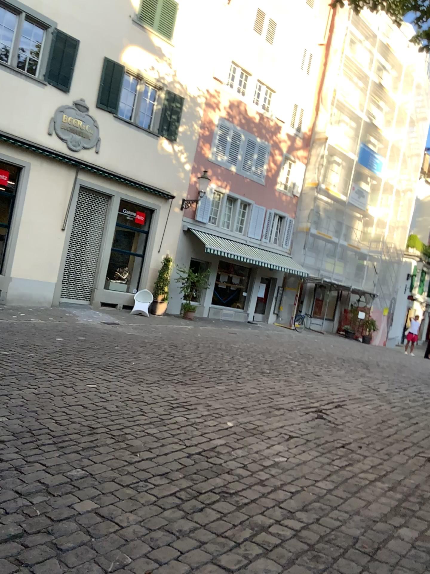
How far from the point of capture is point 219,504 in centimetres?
288

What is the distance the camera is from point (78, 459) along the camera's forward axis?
3.33 meters

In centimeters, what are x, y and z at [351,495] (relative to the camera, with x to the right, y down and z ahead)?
(92, 144, 320)

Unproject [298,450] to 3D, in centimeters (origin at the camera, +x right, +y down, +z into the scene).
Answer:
(71, 145, 405)

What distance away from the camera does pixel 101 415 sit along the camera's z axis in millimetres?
4492

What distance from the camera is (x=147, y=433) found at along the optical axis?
13.5ft

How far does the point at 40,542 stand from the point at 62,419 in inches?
78.5

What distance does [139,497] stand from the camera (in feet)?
9.40

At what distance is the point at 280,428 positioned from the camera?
4.70m

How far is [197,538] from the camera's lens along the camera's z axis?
8.09 ft

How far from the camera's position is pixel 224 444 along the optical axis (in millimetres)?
4070

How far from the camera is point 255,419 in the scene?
4941 mm

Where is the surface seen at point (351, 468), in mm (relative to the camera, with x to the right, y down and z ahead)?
(1072, 1464, 3711)

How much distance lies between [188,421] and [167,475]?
4.40 feet
